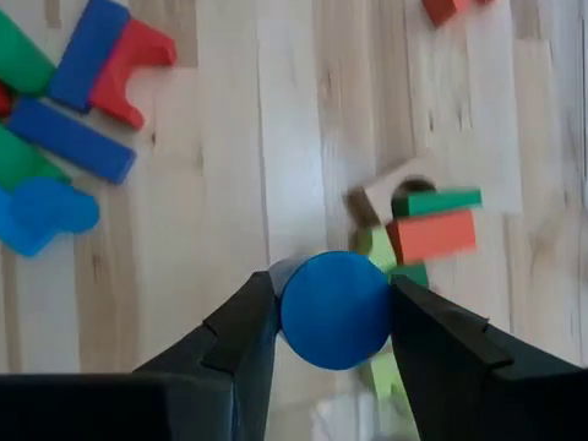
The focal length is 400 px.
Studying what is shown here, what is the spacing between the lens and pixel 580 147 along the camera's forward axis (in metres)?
0.349

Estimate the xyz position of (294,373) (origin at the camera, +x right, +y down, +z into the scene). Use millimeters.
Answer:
(1, 114, 297)

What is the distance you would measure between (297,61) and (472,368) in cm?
27.9

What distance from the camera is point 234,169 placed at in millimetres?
290

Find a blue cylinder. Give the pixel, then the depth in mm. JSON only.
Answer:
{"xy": [335, 310], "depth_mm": 97}

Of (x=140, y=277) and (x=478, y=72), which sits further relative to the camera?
(x=478, y=72)

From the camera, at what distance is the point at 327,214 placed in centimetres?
30.4

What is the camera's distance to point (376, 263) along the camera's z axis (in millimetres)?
278

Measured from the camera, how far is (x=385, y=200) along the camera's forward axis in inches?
11.06

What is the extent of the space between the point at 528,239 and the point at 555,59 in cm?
16.1

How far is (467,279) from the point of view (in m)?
0.326

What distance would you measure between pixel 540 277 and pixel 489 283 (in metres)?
0.051

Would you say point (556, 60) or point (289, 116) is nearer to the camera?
point (289, 116)

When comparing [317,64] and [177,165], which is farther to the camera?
[317,64]

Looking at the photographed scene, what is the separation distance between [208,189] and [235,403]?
0.780ft

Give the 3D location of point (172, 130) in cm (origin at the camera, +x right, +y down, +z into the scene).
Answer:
(-8.6, -6.3, 28.2)

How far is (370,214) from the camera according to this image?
29.0cm

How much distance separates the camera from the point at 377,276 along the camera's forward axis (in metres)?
0.099
